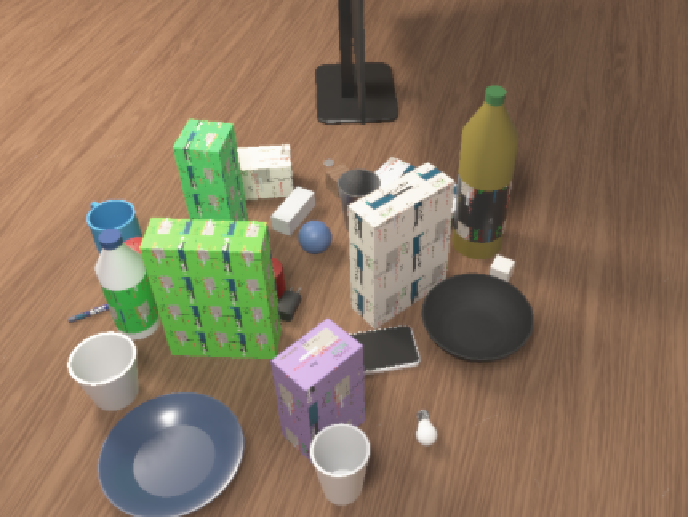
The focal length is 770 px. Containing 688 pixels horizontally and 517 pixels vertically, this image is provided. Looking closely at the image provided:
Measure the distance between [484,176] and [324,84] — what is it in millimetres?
613

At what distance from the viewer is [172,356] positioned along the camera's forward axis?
1193mm

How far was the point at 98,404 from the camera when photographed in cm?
111.9

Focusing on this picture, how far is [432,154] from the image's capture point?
1512 mm

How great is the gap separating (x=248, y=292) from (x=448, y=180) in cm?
32.7

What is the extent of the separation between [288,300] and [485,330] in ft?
1.022

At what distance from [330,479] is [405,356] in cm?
26.7

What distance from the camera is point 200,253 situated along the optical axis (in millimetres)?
1028

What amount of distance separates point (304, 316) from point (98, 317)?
0.319m

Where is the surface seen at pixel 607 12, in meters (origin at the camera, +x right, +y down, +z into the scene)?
(0.668, -0.627, 1.898)

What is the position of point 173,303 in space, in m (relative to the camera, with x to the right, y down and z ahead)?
(-0.235, 0.061, 1.105)

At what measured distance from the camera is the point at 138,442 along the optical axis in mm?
1086

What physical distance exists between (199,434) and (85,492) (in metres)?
0.154

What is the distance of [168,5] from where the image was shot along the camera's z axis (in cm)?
194.8

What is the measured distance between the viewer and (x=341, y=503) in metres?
1.010

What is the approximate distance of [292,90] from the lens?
66.05 inches

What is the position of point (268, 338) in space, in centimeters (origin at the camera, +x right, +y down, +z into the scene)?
(-10.9, 11.6, 114.6)

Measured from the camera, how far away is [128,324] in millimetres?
1190
